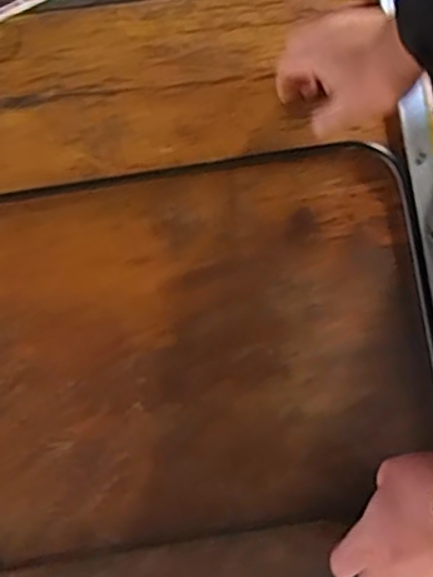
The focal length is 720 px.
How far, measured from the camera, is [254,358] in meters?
0.670

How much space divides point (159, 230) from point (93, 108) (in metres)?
0.141

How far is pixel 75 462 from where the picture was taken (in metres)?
0.684

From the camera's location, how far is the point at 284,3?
693 millimetres

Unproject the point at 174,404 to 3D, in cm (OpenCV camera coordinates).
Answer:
(-3.5, 10.3, 67.5)

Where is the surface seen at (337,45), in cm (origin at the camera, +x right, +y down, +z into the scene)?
(10.0, -20.2, 57.2)

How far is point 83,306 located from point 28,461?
0.471 ft

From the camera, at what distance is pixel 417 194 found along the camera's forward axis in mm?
653

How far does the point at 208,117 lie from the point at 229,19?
0.105 m

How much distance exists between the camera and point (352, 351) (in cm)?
66.0

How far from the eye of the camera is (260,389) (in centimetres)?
66.6

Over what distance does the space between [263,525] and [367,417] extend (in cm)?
12.9

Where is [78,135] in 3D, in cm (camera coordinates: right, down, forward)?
(-13.3, -15.0, 70.5)

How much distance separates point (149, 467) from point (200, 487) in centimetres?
4.9

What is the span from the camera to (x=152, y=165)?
27.41 inches

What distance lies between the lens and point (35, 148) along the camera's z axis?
707 millimetres

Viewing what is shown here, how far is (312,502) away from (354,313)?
16.8 centimetres

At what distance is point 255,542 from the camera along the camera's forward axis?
65.2cm
